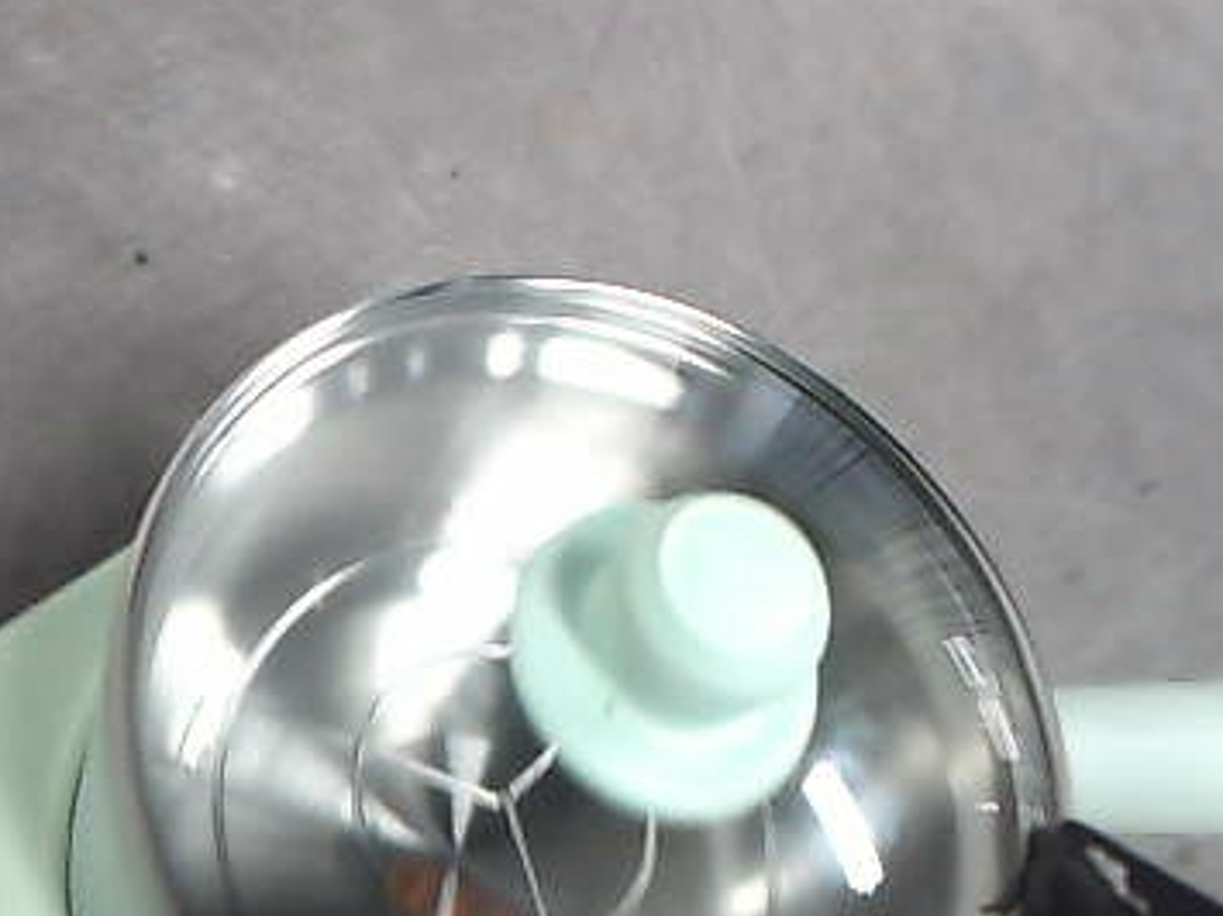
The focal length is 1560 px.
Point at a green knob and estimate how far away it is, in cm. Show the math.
Position in the image: (683, 652)
Endpoints: (670, 501), (670, 821)
Apparent span = 821 - 501 = 320 px
Actual span ~ 4.5 cm
Depth = focal length * actual span / apparent span = 1560 * 4.5 / 320 = 21.9 cm
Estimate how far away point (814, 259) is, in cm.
51.4
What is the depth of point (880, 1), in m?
0.59
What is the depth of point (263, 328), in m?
0.43
